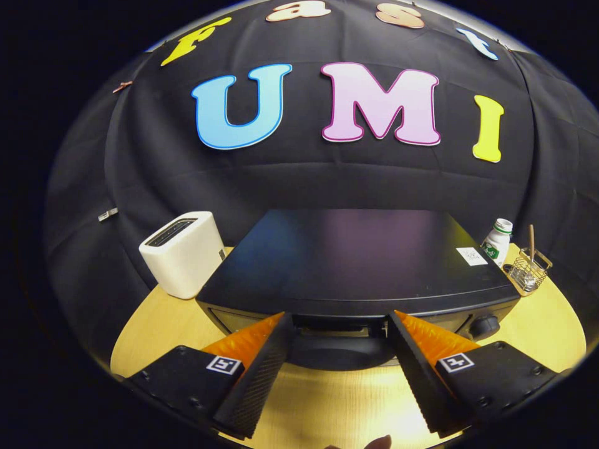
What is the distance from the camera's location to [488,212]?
54.5 cm

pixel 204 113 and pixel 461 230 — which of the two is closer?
pixel 461 230

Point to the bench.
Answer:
(538, 325)

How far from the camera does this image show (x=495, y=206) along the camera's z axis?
0.53 meters

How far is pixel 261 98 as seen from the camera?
50.0cm

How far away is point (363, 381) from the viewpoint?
19.8 cm

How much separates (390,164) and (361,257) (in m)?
0.47

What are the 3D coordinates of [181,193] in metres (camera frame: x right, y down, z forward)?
(-0.445, -0.132, 0.664)

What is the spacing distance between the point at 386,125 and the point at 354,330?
1.950 feet

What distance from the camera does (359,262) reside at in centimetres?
19.0

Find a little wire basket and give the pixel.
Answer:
(527, 271)

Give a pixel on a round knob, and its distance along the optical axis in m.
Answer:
(485, 325), 0.106 m

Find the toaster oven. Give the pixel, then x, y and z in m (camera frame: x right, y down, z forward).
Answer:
(355,262), at (0.055, 0.043, 0.192)

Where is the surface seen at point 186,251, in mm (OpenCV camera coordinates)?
(-255, 62, 401)

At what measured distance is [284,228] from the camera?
0.28 meters

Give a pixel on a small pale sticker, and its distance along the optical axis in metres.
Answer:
[471,255], 0.166 metres

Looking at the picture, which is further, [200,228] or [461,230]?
[200,228]

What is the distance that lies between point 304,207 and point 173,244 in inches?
16.27

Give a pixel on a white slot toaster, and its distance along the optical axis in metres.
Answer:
(183, 252), 0.394 metres

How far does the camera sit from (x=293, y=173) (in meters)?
0.60

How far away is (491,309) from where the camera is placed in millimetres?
105

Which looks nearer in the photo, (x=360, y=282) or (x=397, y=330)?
(x=397, y=330)

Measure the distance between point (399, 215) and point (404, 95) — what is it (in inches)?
18.87
